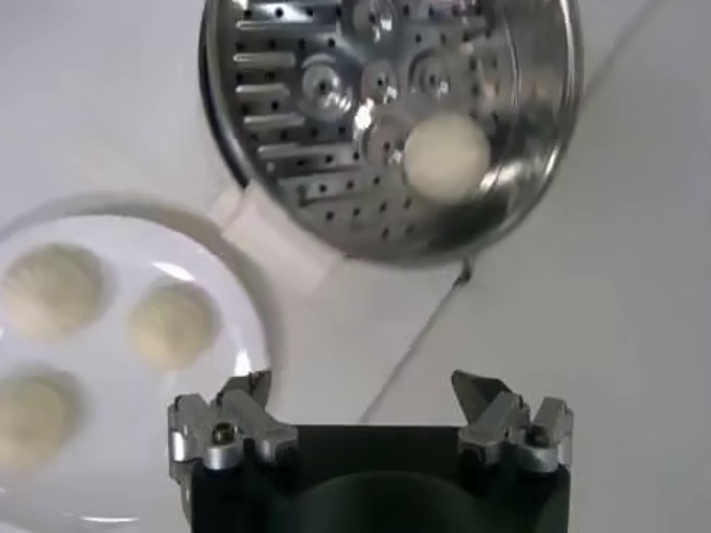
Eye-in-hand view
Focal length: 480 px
viewer distance to the steamer located at (x=307, y=86) - 383mm
point (x=565, y=242) depth value - 681mm
point (x=601, y=35) depth - 677mm
